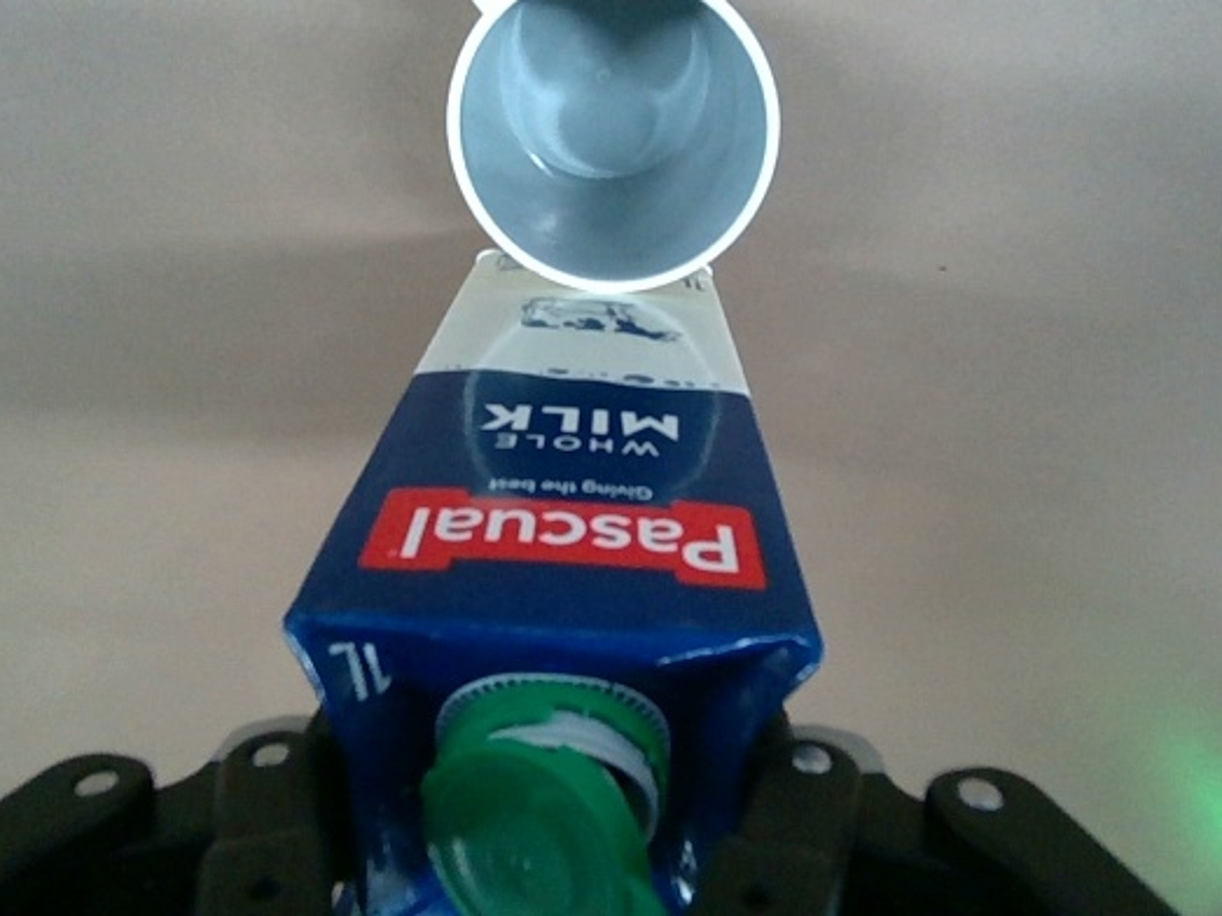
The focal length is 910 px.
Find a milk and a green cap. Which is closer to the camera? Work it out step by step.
Milk: pixel (561, 538), depth ≈ 12.3 cm
Green cap: pixel (540, 816), depth ≈ 10.1 cm
Depths: 10.1 < 12.3
Closer: green cap
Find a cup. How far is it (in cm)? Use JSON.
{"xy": [608, 122], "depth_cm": 31.6}
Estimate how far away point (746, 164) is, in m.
0.244
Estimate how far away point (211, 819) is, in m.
0.108
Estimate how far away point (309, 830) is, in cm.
9.5
